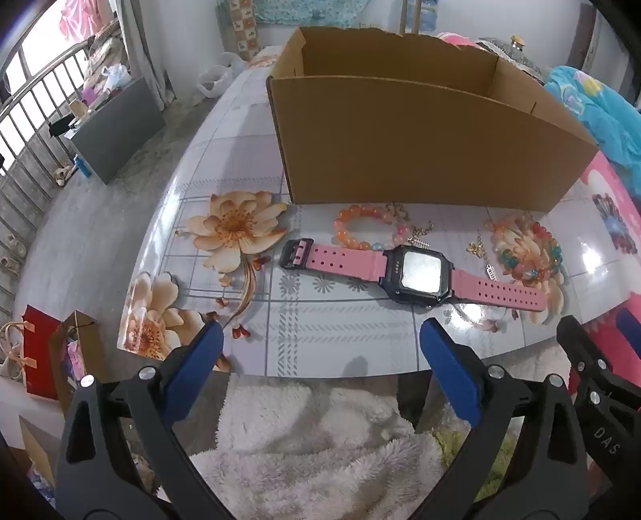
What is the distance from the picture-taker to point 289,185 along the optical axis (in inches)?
7.42

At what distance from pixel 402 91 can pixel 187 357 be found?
0.170 meters

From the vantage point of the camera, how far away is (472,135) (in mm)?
137

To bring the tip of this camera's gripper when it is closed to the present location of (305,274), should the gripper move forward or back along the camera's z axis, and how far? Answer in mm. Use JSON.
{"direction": "forward", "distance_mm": 45}

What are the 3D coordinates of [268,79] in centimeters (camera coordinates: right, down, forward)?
(-3.1, -9.8, 11.0)

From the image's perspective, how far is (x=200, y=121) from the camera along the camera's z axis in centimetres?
112.1

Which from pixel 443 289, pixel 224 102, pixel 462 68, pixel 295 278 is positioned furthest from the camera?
pixel 224 102

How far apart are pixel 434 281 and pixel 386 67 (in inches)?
11.81

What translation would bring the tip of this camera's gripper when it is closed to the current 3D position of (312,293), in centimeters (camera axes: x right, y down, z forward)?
(-0.7, -0.8, 3.8)

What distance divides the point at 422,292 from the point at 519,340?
10.0cm

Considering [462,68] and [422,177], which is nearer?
[422,177]

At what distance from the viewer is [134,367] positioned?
20.53 inches

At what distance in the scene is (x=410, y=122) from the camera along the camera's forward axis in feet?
0.442

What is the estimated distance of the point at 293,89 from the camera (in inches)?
4.57

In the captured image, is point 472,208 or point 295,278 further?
point 472,208

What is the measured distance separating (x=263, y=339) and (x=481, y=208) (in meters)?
0.223

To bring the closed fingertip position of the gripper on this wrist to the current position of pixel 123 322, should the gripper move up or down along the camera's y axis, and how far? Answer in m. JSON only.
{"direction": "down", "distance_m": 0.025}

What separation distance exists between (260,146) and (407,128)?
0.553 feet

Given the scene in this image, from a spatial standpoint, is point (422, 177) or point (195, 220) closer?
point (422, 177)

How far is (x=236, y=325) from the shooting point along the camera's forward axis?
0.157m

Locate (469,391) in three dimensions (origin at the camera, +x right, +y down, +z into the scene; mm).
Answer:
(48, 45, 60)

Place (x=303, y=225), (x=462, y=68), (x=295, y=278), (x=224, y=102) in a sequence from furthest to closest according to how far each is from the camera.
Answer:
(x=224, y=102) → (x=462, y=68) → (x=303, y=225) → (x=295, y=278)

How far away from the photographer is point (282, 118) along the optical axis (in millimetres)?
134

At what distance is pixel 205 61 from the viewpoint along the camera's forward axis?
118.3cm

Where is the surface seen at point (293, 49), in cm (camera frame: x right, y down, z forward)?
(-2.9, -20.4, 18.0)

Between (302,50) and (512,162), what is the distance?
28.2 cm

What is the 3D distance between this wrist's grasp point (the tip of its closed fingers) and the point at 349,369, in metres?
0.044
